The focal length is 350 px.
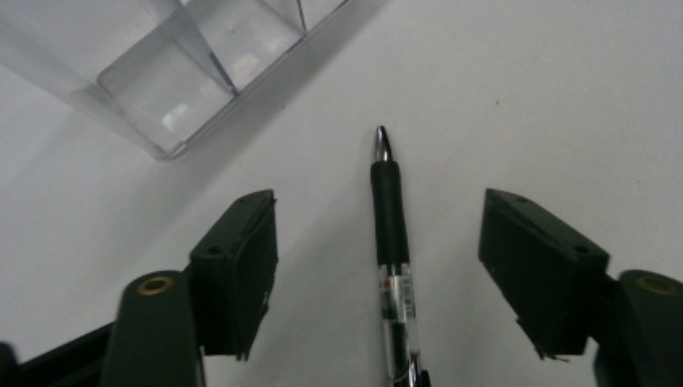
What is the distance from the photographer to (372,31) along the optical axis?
160 millimetres

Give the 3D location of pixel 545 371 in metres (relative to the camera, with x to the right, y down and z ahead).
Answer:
(0.070, 0.062, 0.120)

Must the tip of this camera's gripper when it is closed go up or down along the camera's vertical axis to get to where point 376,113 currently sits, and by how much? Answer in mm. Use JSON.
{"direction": "up", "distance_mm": 42}

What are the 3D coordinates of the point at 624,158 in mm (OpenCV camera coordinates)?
(113, -14, 138)

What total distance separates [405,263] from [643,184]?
10.1 centimetres

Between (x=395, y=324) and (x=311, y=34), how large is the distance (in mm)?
130

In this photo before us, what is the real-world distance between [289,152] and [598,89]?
0.133 metres

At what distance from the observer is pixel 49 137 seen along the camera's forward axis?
153 millimetres

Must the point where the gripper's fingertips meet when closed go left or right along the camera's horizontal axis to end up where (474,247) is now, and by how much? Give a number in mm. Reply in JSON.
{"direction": "right", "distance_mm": 41}

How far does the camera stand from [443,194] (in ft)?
0.454

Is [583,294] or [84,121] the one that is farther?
[84,121]

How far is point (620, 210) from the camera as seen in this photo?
13.3 centimetres

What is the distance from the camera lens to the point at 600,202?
13.4 cm

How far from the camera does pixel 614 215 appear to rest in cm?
13.3

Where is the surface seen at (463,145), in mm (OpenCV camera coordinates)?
(50, -20, 143)

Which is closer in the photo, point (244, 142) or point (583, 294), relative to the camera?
point (583, 294)

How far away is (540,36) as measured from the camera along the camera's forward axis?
15.5cm

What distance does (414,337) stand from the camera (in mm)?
120

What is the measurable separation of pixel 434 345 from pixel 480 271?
32mm

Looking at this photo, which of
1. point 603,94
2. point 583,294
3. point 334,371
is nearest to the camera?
point 583,294

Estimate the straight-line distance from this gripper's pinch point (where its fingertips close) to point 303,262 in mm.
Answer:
37

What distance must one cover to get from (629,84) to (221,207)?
178 millimetres

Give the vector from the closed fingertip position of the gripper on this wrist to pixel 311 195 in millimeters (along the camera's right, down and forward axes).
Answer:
(-22, -7, 27)

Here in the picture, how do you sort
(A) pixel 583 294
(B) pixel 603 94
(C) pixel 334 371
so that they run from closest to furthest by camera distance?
(A) pixel 583 294 → (C) pixel 334 371 → (B) pixel 603 94

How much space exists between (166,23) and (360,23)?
0.302ft

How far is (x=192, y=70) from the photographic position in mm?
159
